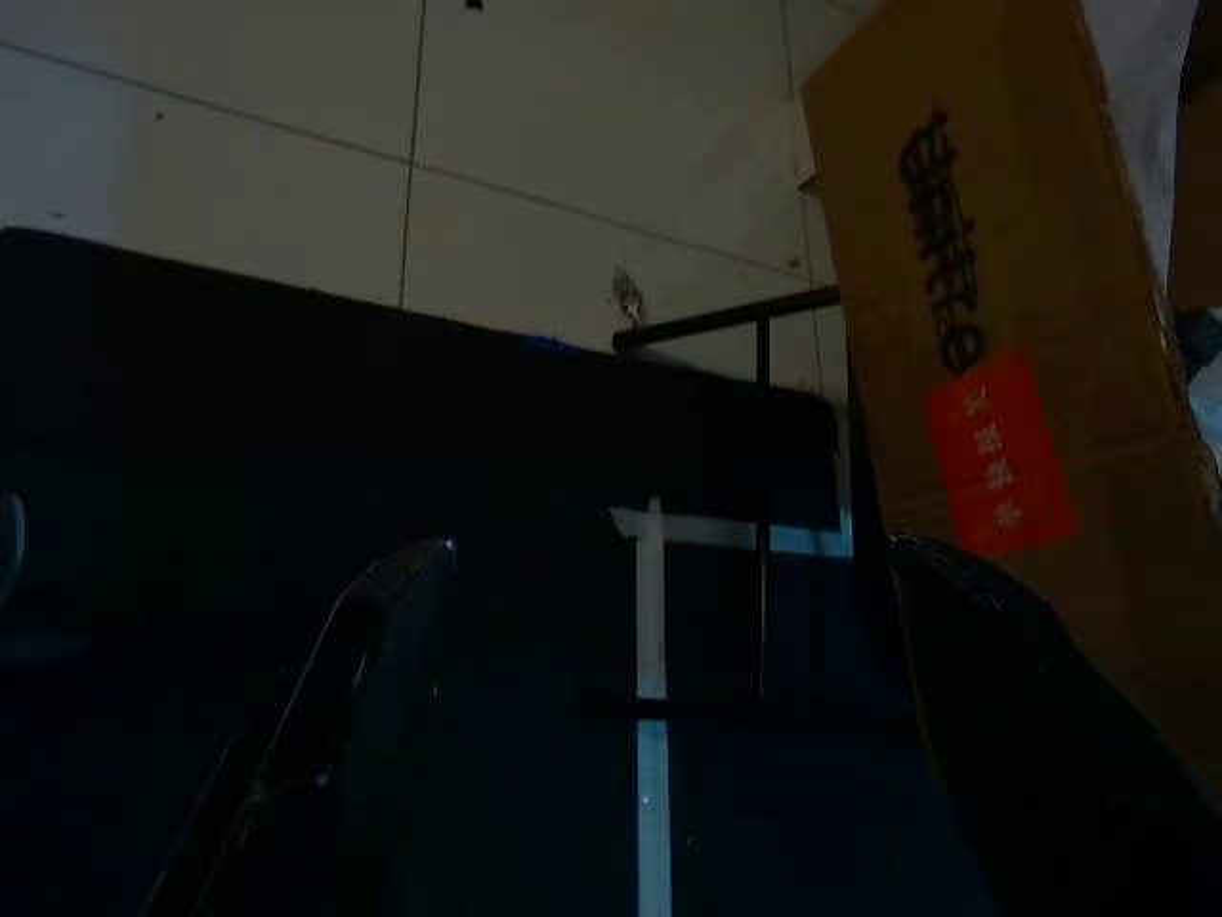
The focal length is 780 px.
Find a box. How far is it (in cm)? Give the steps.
Position in the image: (993, 342)
Edges: (871, 451), (1179, 363)
Size in pixels = sqrt((1179 - 871)**2 + (451 - 363)**2) = 320 px
Physical size ~ 18.1 cm
Depth = focal length * physical size / size in pixels = 780 * 18.1 / 320 = 44.1 cm
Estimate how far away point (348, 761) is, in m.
0.067
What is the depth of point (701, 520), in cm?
91.5
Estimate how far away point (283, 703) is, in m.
0.076
